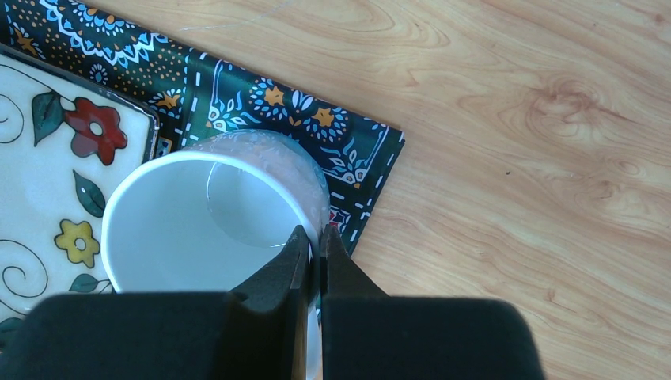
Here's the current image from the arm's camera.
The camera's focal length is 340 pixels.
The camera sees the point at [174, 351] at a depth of 3.0 cm.
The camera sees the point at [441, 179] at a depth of 20.7 cm.
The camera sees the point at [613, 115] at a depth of 19.0 cm.
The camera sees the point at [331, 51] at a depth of 19.0 cm.
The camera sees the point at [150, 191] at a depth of 15.1 cm.
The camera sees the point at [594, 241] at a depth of 21.2 cm.
